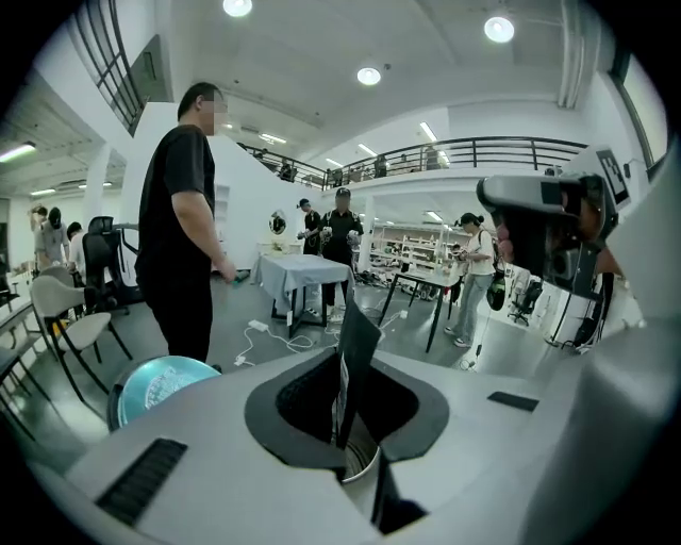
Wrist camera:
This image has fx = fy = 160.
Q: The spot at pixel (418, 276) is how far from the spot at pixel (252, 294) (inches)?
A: 108.1 inches
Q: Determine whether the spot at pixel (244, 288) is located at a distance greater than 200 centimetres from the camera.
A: yes
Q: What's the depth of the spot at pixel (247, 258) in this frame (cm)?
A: 381.9 centimetres
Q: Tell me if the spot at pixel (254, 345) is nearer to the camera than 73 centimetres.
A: no
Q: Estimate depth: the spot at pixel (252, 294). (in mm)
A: 2759 millimetres
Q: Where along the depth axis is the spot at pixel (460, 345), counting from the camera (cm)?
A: 172.4 centimetres
